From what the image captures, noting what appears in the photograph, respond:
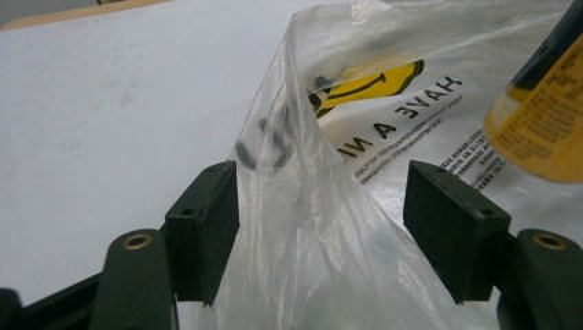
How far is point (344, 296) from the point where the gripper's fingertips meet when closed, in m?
0.064

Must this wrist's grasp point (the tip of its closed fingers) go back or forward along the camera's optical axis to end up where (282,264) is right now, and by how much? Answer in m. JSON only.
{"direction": "forward", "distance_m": 0.045}

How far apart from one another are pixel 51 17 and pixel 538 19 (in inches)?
19.59

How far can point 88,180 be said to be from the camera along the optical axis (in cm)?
19.6

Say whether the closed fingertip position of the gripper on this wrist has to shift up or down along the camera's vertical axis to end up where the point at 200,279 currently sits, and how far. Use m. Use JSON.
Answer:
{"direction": "down", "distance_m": 0.020}

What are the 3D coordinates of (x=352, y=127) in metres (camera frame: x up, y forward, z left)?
(0.028, 0.221, -0.045)

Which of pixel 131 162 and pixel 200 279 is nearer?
pixel 200 279

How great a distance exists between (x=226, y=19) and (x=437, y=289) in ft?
1.085

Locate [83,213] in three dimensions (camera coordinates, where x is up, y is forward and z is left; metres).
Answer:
(-0.030, 0.180, 0.127)

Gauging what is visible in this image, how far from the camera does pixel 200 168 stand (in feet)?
0.662

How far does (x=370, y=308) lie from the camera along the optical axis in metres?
0.136

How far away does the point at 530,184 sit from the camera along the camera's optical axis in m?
0.188

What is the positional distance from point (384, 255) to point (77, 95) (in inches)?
10.72

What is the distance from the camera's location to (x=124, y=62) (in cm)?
28.3

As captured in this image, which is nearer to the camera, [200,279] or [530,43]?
[200,279]

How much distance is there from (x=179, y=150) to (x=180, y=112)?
0.138 ft

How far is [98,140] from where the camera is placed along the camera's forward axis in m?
0.219

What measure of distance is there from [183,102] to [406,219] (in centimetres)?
20.4

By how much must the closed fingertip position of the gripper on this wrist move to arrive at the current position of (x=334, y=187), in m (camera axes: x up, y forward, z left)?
(-0.006, 0.066, -0.016)

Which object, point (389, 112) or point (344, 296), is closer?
point (344, 296)

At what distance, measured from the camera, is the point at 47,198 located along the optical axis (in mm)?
187

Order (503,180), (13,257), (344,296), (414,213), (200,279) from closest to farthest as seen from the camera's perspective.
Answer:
(200,279)
(414,213)
(344,296)
(13,257)
(503,180)

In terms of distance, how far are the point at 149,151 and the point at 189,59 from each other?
4.66 inches

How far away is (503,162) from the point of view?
20.0cm

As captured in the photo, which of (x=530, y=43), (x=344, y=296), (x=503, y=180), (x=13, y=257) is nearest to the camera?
(x=344, y=296)

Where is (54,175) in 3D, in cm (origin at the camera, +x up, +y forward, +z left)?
(-0.7, 19.9, 16.0)

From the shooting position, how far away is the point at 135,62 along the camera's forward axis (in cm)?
28.3
